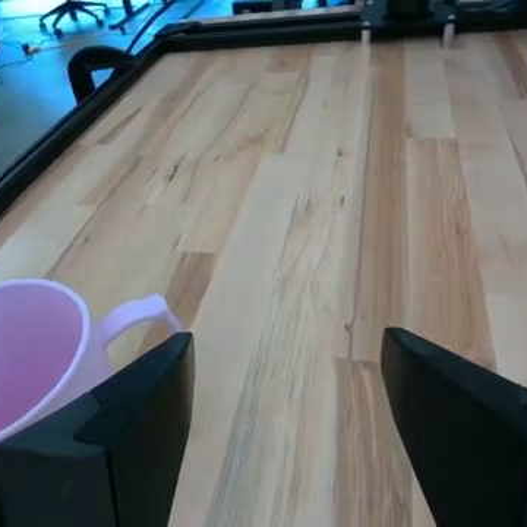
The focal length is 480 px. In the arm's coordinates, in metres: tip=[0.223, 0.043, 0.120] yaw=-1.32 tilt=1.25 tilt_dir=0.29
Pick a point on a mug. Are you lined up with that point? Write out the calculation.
Mug: pixel (0, 356)
Where the gripper would land if lowered vertically: below the image
Offset right in the image ≈ -0.135 m
Offset up in the image ≈ 0.074 m
Image right, in the arm's axes = (cos(yaw), sin(yaw)) = (cos(-1.32), sin(-1.32)) = (0.248, -0.969)
Image up, in the arm's axes = (-sin(yaw), cos(yaw)) = (0.969, 0.248)
Move = offset right × image right + offset up × image up = -0.135 × (0.248, -0.969) + 0.074 × (0.969, 0.248) = (0.038, 0.149) m
Goal = tip + move = (0.223, 0.043) + (0.038, 0.149) = (0.261, 0.192) m
Length of the move = √(0.038² + 0.149²) = 0.154 m
Lined up (within 0.02 m)? 0.154 ≥ 0.02, so no
